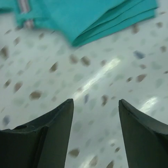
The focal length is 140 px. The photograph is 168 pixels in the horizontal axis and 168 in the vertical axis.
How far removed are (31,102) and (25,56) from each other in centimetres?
8.9

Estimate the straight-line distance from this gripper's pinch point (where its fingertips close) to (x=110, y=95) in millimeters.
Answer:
112

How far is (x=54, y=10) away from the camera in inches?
9.62

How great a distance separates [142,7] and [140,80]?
5.34 inches

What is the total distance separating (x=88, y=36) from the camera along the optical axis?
25.8 centimetres

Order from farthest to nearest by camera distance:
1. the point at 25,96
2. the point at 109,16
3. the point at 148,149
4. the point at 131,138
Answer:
1. the point at 25,96
2. the point at 109,16
3. the point at 131,138
4. the point at 148,149

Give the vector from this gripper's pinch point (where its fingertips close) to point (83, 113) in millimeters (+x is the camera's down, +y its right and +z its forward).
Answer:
(35, -14, 106)

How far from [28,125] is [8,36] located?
0.257m

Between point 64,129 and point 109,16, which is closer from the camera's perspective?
point 64,129

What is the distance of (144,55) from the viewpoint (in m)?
0.257

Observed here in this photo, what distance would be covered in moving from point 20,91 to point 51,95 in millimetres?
60

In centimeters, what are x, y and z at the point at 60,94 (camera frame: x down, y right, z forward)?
(1.9, -4.2, 26.2)

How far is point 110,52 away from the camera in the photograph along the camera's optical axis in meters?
0.262

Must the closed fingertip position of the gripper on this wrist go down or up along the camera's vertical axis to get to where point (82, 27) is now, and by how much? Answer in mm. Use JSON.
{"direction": "up", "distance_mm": 115}

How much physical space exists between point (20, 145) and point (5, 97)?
249 mm

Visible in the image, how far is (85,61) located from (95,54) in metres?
0.022

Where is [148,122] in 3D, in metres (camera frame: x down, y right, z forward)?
(0.024, 0.039, 0.080)

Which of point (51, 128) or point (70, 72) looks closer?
point (51, 128)

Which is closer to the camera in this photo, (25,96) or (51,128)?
(51,128)

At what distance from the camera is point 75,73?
0.864 ft

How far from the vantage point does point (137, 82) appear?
0.828 feet

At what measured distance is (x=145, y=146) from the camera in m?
0.068

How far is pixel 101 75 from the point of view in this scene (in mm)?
259

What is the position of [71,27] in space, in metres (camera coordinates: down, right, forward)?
(-0.095, -0.021, 0.237)

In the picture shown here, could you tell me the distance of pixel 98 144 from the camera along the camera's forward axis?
9.72 inches

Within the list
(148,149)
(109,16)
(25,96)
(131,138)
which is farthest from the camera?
(25,96)

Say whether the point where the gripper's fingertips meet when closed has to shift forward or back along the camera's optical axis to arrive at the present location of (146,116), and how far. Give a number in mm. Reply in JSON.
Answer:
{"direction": "back", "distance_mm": 56}
